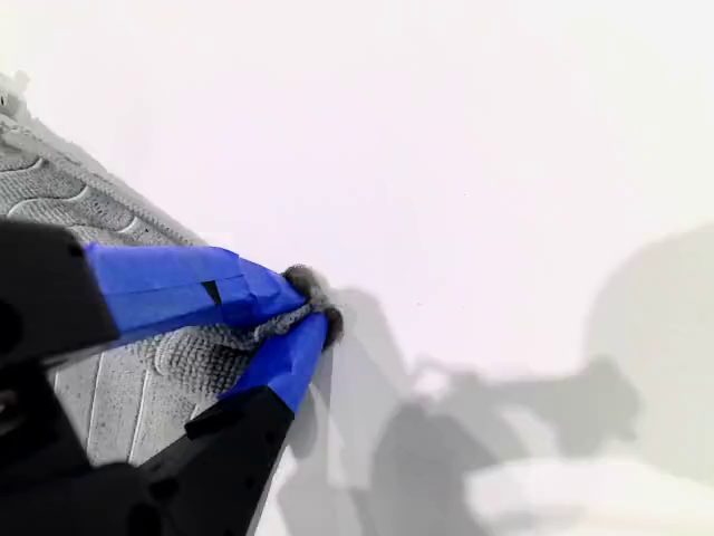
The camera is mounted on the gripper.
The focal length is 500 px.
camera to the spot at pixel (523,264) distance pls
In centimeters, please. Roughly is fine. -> 12
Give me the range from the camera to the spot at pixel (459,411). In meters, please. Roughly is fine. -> 0.13
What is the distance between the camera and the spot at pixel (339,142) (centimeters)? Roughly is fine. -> 14
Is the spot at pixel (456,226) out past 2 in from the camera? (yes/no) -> yes
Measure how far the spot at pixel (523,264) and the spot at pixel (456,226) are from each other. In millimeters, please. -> 18
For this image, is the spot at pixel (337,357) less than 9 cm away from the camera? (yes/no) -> no
